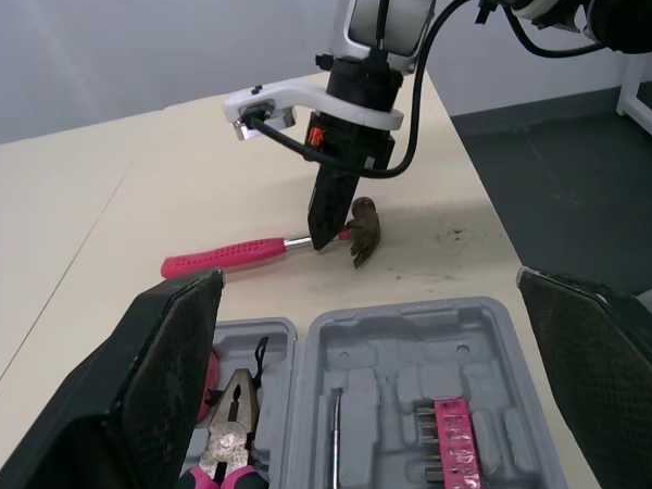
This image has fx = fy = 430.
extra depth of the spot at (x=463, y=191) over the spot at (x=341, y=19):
4.3in
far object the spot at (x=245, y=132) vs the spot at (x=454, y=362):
The spot at (x=245, y=132)
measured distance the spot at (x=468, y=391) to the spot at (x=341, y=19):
8.8in
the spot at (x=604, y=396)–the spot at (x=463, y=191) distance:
12.1in
